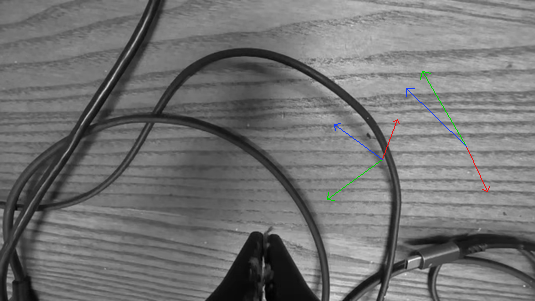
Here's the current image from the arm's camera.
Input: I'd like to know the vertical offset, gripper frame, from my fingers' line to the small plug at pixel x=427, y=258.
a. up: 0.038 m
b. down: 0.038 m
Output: b. down: 0.038 m
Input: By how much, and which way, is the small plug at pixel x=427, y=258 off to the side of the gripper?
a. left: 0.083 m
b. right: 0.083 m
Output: b. right: 0.083 m
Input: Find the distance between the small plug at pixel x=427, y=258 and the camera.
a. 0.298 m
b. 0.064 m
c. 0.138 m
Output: c. 0.138 m
